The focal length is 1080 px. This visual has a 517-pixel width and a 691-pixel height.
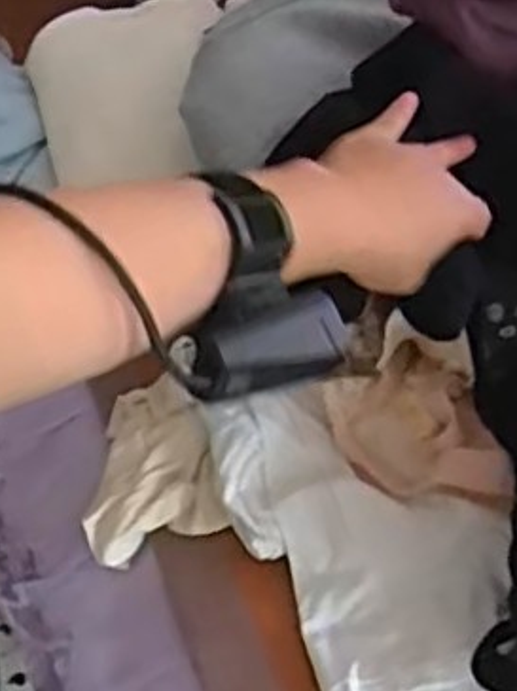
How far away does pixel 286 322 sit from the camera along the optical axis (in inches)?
18.09

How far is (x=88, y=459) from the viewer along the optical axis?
0.741 metres

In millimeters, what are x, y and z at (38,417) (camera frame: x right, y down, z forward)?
(-156, 50, 771)

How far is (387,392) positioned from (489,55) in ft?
0.722

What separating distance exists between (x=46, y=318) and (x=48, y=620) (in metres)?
0.371

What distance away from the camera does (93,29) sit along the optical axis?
899mm

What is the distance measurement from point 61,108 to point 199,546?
389 millimetres

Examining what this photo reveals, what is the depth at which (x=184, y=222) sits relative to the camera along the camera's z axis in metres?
0.442

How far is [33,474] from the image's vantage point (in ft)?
2.504

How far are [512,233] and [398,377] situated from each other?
118mm

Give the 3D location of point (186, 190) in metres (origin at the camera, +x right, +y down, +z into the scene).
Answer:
(-0.031, -0.066, 0.453)

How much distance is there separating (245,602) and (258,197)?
28.8cm

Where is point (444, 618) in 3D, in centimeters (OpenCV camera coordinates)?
(10.3, 15.1, 63.6)

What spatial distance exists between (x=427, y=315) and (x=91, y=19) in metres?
0.453

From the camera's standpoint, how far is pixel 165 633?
0.670 m

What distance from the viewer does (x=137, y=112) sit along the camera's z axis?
2.864ft

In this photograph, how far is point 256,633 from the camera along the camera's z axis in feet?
2.129

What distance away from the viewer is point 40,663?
2.261 feet
